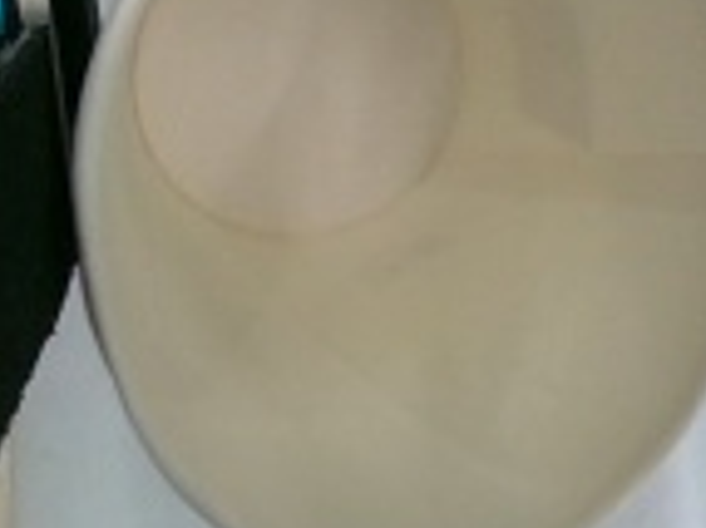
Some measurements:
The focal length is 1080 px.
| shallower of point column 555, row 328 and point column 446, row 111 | point column 555, row 328 |
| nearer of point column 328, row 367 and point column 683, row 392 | point column 683, row 392 |
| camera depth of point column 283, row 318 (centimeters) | 14.7 |
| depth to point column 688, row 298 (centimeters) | 12.4 |
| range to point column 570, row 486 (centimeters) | 12.0 |
